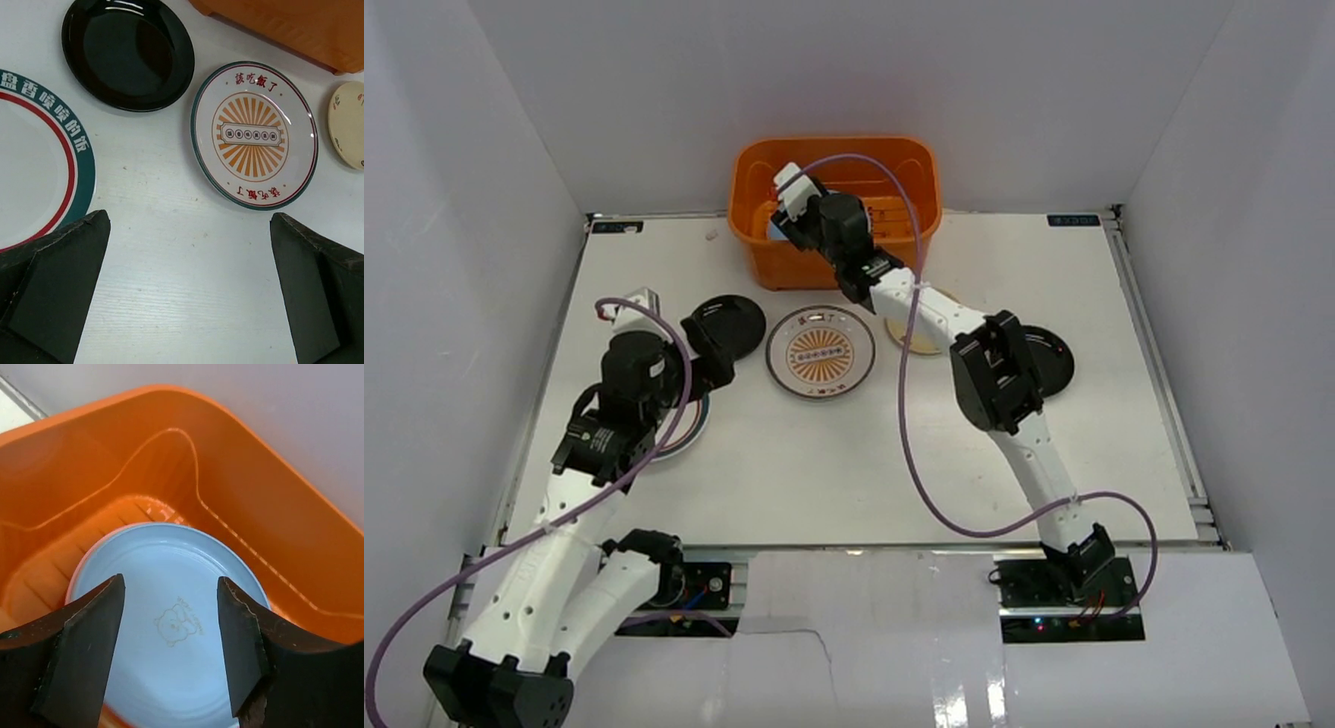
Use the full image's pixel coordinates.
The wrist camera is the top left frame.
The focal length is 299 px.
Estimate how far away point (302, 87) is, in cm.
46.1
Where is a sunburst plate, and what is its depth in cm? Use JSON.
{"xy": [255, 135], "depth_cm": 41.2}
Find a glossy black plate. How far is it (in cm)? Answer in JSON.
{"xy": [129, 51], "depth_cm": 34.5}
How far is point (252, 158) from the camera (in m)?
0.406
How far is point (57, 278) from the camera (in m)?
0.100
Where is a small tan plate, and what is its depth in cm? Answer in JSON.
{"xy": [359, 125], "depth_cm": 50.1}
